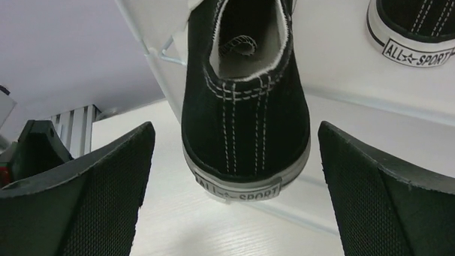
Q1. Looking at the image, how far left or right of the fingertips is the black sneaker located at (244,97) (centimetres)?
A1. right: 0.4

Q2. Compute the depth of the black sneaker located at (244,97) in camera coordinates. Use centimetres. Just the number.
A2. 9.3

